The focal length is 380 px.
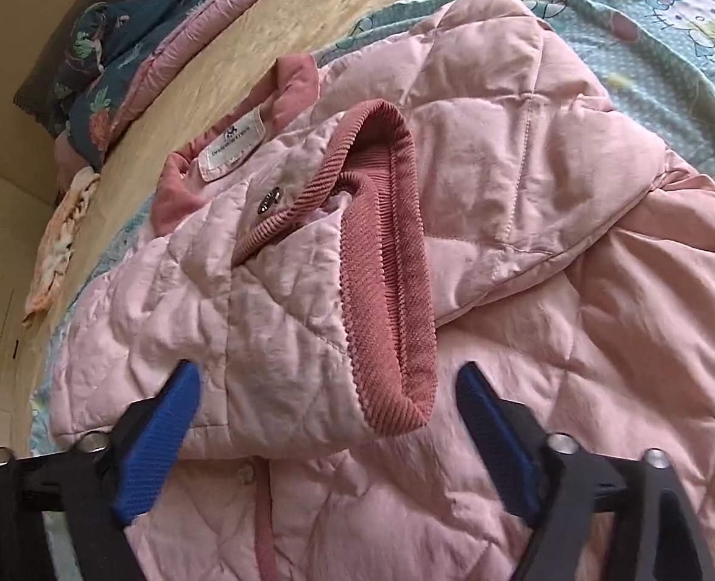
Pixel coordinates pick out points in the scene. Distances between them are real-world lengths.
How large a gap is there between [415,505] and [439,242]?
0.103m

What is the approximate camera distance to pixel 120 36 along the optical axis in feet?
2.935

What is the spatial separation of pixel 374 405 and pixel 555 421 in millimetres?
71

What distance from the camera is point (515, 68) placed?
0.145 m

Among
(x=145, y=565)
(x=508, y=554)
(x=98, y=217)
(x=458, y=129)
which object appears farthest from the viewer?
(x=98, y=217)

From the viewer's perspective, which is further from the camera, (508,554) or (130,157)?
(130,157)

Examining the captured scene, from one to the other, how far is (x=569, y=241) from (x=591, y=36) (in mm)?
196

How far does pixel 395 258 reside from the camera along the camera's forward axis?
0.414 ft

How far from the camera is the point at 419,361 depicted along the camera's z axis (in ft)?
0.373

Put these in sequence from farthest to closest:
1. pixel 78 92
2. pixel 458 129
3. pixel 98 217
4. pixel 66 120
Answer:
1. pixel 66 120
2. pixel 78 92
3. pixel 98 217
4. pixel 458 129

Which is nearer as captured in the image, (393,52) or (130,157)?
(393,52)

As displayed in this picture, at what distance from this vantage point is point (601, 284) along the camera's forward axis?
0.397 feet

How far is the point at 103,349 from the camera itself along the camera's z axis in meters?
0.201

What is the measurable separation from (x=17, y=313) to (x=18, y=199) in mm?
889

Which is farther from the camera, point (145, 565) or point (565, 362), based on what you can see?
point (145, 565)

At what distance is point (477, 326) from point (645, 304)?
0.223 ft

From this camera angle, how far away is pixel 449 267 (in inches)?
5.52

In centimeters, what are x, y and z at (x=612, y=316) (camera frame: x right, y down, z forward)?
(9.4, 1.1, 11.4)

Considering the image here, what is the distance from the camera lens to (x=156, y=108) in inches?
32.18

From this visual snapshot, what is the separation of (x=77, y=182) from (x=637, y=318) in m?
1.294

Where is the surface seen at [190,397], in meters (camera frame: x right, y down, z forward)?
(-0.050, 0.033, 0.103)

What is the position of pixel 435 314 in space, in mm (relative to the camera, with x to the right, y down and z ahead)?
(29, 9, 139)

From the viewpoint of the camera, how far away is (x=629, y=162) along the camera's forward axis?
0.113 metres
